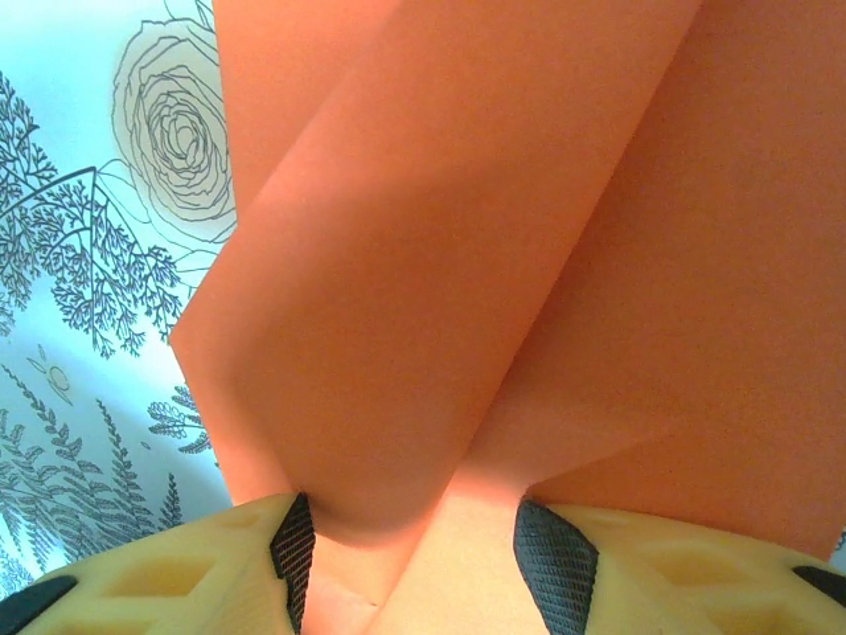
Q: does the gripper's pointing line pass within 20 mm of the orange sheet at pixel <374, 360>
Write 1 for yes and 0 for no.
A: 0
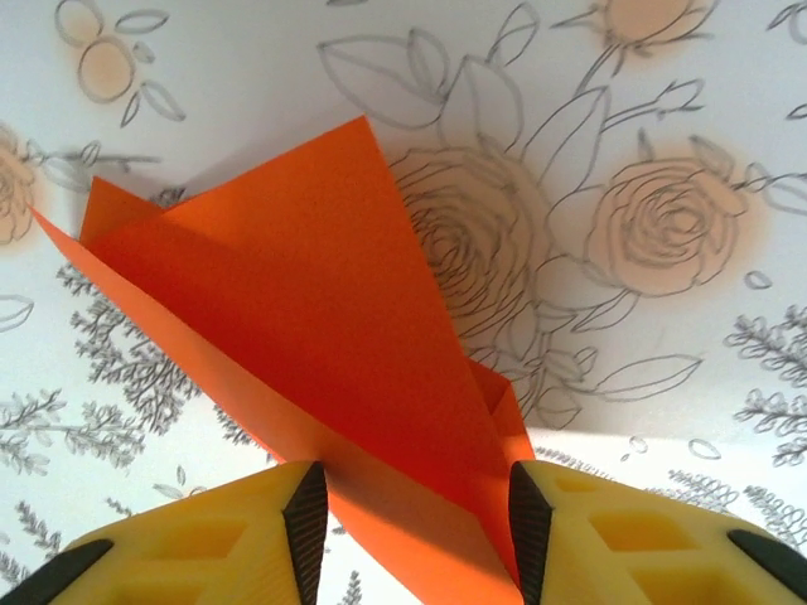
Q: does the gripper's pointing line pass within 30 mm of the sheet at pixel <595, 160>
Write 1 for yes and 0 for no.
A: 0
